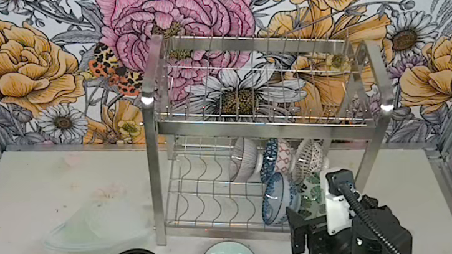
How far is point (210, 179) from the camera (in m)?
1.12
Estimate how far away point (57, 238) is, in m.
1.05
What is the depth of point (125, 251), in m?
0.83
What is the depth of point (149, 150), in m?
0.83
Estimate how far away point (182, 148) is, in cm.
117.2
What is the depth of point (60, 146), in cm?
127.0
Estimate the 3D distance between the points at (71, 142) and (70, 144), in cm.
0.5
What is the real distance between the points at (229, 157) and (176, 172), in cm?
13.6
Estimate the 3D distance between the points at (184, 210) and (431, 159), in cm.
69.2
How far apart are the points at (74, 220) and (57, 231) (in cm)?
4.6
